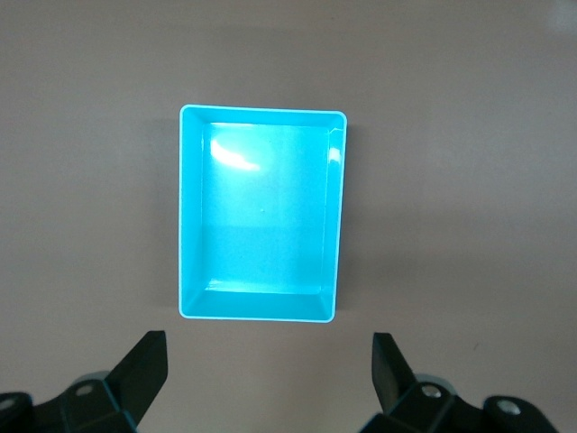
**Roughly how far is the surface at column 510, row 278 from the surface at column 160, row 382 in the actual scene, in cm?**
69.3

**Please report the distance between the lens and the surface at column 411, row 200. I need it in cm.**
62.8

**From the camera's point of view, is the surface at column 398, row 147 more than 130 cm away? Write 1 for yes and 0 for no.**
0

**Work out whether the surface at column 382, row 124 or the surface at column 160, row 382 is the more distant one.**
surface at column 382, row 124

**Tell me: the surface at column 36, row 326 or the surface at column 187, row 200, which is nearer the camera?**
surface at column 187, row 200

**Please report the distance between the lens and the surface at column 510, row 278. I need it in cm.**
65.2

